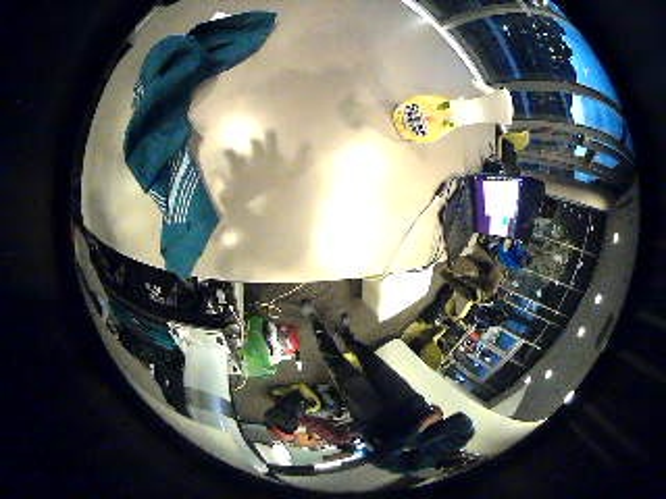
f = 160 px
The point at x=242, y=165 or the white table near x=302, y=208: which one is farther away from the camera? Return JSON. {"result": "white table near x=302, y=208"}
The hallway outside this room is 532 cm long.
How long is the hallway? 532 cm
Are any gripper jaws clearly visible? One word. No
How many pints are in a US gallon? 8 pints
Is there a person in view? Yes, a person in dark clothes is in view.
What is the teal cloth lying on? The teal cloth is lying on a white table.
